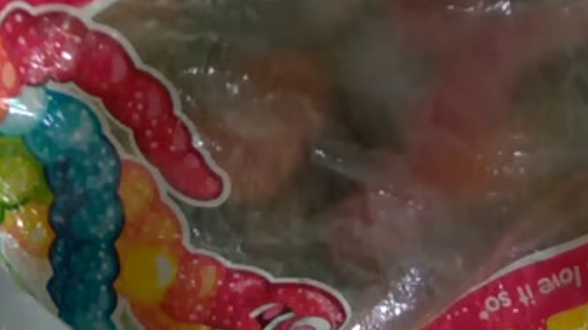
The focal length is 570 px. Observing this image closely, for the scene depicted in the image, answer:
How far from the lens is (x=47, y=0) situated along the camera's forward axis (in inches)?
3.43

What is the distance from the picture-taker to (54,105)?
3.51 inches

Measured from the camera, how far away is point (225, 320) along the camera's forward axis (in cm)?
9.3

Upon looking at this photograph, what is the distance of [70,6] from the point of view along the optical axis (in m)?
0.087

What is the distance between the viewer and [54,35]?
0.088 m

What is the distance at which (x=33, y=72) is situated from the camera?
0.292ft

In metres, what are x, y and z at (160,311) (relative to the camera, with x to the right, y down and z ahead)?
(-0.022, 0.024, 0.094)

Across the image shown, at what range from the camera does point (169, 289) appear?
0.307 feet

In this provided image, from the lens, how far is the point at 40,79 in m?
0.089

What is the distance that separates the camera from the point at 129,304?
93 mm
